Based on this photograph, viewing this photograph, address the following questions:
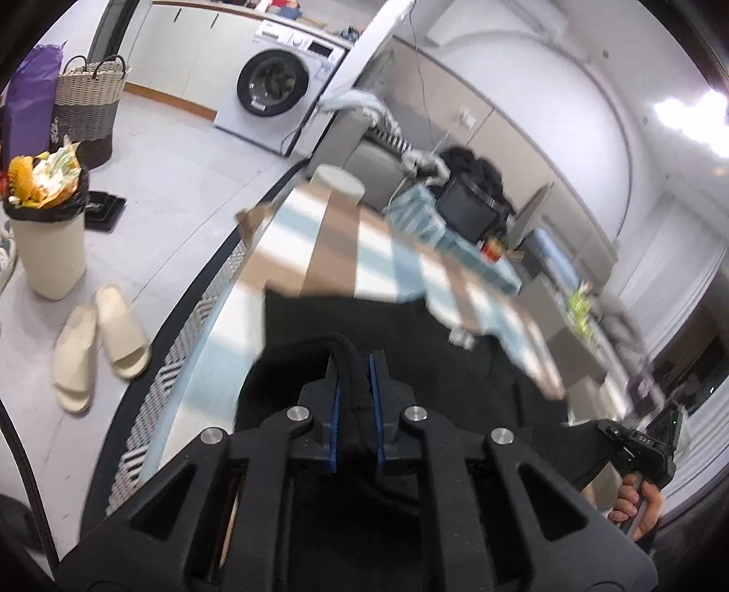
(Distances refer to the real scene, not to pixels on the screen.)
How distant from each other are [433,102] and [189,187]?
212.7 centimetres

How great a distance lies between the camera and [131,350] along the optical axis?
1.682 ft

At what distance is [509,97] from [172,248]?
3001 millimetres

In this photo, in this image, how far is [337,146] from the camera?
1.576 metres

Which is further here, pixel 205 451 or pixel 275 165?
pixel 275 165

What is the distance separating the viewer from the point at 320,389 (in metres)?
0.095

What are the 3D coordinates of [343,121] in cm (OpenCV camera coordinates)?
(-7.6, -98.3, 147.2)

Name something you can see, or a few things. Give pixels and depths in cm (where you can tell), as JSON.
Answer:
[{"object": "checked tablecloth", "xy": [328, 255], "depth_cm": 36.9}, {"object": "black knit garment", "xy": [410, 364], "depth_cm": 28.7}, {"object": "washing machine", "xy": [278, 87], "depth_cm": 154.3}, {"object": "basket", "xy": [89, 100]}, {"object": "black box", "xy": [469, 212], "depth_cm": 112.2}, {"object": "full bin", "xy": [46, 237]}]

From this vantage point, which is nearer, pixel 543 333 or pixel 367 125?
pixel 543 333

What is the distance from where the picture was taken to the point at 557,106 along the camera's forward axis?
194.2cm

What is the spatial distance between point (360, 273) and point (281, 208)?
0.494 ft

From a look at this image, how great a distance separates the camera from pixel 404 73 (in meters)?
1.908

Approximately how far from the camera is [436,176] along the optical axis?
1616mm

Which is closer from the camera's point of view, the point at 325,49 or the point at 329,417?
the point at 329,417

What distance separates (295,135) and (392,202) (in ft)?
2.823

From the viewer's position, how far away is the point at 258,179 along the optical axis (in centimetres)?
152.0

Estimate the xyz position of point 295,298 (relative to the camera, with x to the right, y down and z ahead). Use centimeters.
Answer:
(-5.9, 1.2, 27.1)

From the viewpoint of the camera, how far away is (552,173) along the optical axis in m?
2.420
